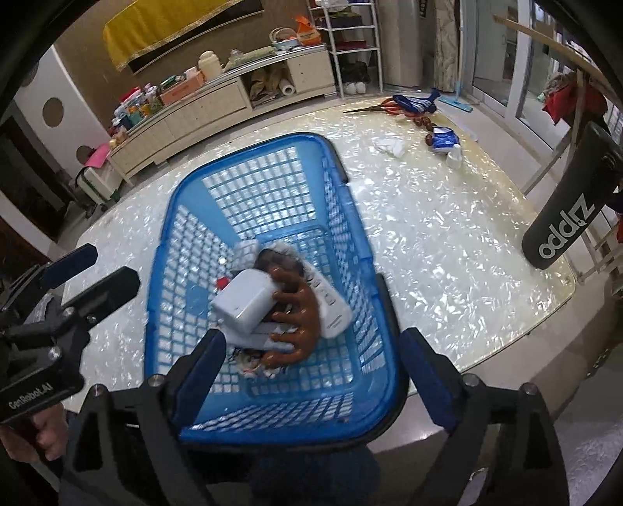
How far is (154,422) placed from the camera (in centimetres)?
4.5

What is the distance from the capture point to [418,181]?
0.321m

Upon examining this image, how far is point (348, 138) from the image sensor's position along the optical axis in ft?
1.329

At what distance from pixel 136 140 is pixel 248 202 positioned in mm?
1691

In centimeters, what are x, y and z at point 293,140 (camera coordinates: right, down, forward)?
(-2.0, -12.9, 22.3)

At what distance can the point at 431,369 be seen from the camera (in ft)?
0.237

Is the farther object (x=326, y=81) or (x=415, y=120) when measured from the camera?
(x=326, y=81)

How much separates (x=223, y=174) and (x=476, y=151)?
429mm

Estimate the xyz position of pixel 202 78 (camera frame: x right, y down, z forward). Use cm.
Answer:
(-71.0, -120.1, 105.6)

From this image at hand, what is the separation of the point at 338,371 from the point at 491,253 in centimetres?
23.9

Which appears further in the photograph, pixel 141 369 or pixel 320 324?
pixel 141 369

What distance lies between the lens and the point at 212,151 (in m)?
0.499

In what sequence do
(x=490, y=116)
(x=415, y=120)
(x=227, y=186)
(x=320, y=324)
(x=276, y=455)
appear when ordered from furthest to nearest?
(x=490, y=116) > (x=415, y=120) > (x=227, y=186) > (x=320, y=324) > (x=276, y=455)

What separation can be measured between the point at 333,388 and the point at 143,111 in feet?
6.177

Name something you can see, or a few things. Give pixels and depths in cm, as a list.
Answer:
- blue packet [444,138]: 32.6 cm

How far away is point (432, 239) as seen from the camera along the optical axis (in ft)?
0.900

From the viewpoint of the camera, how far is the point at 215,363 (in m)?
0.090

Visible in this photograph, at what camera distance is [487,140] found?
943mm
